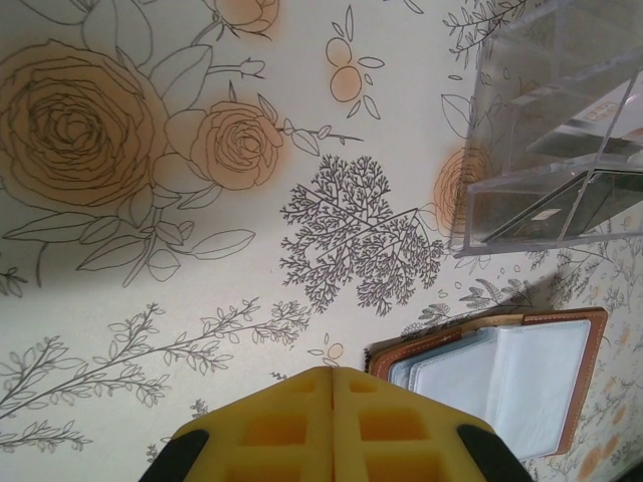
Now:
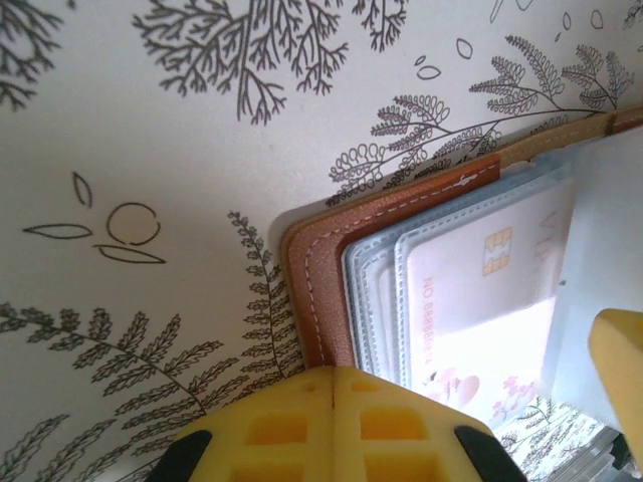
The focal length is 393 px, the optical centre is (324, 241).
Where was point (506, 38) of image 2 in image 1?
[476, 279]
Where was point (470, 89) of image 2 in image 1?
[459, 300]
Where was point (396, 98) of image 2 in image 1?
[429, 305]
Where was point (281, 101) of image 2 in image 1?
[390, 308]
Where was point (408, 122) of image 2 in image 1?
[433, 313]
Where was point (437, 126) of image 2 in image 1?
[444, 315]
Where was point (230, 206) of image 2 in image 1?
[365, 346]
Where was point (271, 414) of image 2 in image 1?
moved
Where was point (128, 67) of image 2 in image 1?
[351, 300]
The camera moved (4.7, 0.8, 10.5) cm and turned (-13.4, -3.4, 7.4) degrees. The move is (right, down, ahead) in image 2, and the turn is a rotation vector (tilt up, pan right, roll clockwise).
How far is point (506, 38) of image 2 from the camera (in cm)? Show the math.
Match in image 1: (476, 279)
Lens distortion: small
Without the rotation = (476, 279) rotated by (13.4, 3.4, -7.4) degrees = (503, 164)
Parallax in y = 164 - 38 = 126 px
Pixels from centre = 164 - 241 = -77 px
Depth = (focal length * move down - pixels from centre * move ahead) / parallax = (393 * 0.8 - (-77) * 10.5) / 126 = (314.4 - (-808.5)) / 126 = 1122.9 / 126 = 8.9 cm
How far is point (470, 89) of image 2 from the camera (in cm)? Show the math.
Match in image 1: (459, 300)
Lens distortion: small
Without the rotation = (459, 300) rotated by (13.4, 3.4, -7.4) degrees = (486, 188)
Parallax in y = 188 - 89 = 99 px
Pixels from centre = 188 - 241 = -53 px
Depth = (focal length * move down - pixels from centre * move ahead) / parallax = (393 * 0.8 - (-53) * 10.5) / 99 = (314.4 - (-556.5)) / 99 = 870.9 / 99 = 8.8 cm
